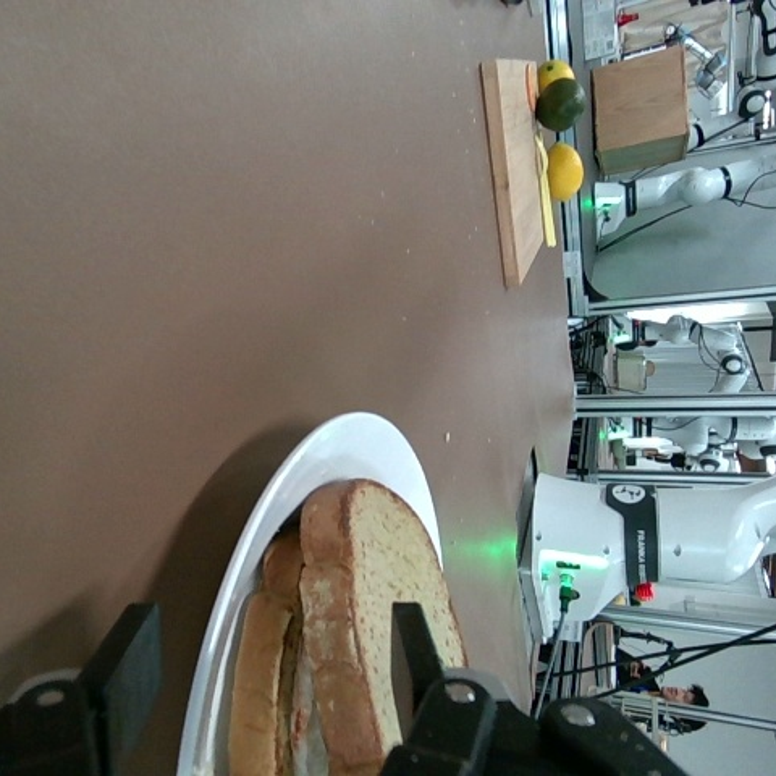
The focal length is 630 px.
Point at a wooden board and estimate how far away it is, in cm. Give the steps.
Pixel: (505, 76)
Edges: (507, 59), (519, 284)
Size in pixels = √((519 - 507)² + (284 - 59)²) = 225 px
True size ≈ 24.5 cm
Distance = focal length · true size / size in pixels = 630 · 24.5 / 225 = 68.6 cm
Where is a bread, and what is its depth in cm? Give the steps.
Pixel: (270, 637)
Edges: (239, 651), (296, 655)
Size in pixels = √((296 - 239)² + (655 - 651)²) = 57 px
True size ≈ 1.9 cm
Distance = focal length · true size / size in pixels = 630 · 1.9 / 57 = 21.0 cm
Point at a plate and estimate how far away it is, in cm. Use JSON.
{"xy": [353, 445], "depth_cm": 25.3}
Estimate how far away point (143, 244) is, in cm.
18.9
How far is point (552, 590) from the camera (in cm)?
77.0
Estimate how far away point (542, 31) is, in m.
1.076
